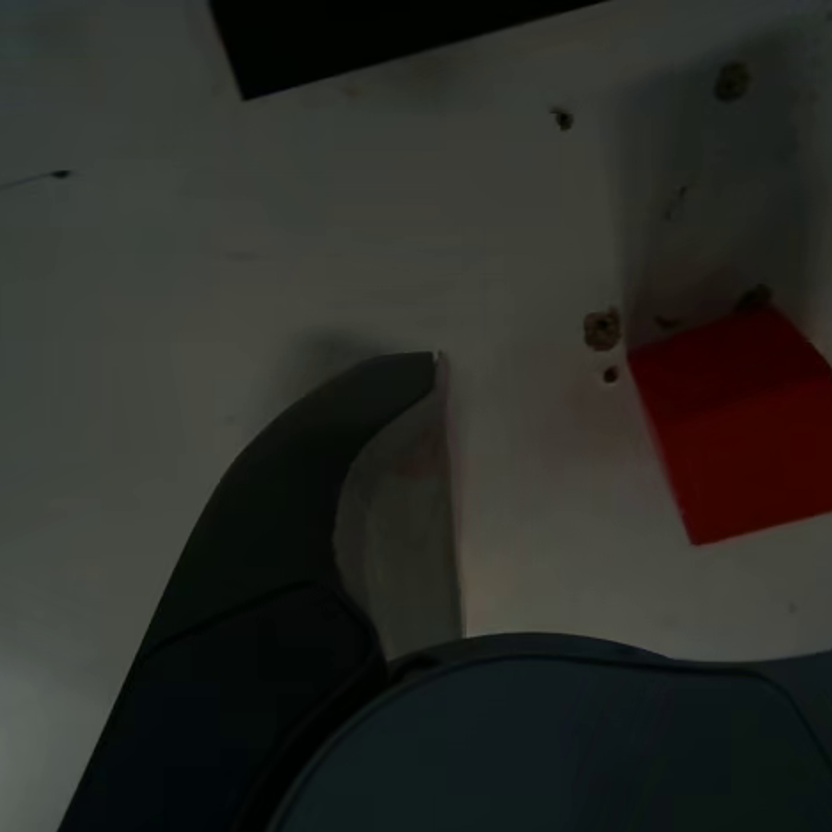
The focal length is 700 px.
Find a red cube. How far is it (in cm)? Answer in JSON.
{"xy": [744, 426], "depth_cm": 15.2}
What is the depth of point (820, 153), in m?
0.161
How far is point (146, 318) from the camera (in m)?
0.193
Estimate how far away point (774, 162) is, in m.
0.162
